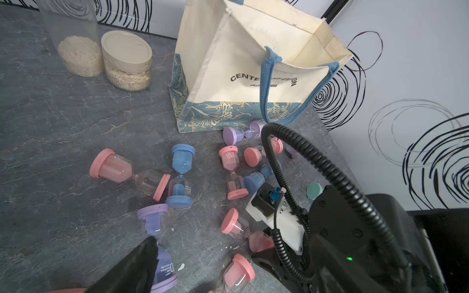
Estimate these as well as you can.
Hand cam up/down from the gripper axis for the canvas bag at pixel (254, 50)	up
lateral correction for the canvas bag	right
the canvas bag depth along approach from the jaw tips	187 mm
